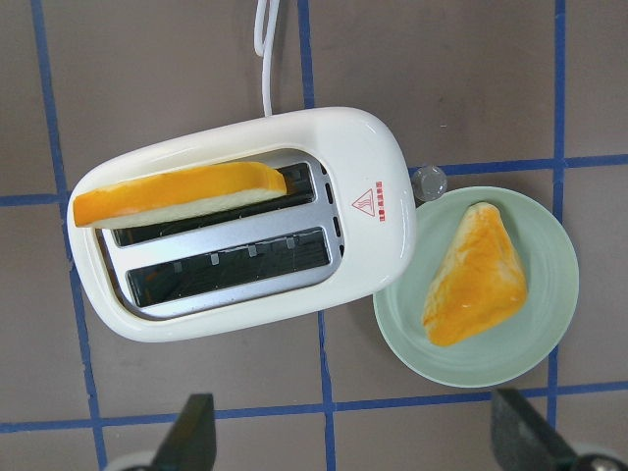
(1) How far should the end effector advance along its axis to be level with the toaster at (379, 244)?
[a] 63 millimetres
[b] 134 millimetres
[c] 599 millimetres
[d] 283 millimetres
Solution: b
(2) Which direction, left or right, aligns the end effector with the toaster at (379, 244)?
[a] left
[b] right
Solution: b
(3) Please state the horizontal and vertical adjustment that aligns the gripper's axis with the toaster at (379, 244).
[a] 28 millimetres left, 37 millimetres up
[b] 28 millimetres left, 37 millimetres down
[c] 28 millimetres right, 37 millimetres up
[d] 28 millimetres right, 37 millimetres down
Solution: c
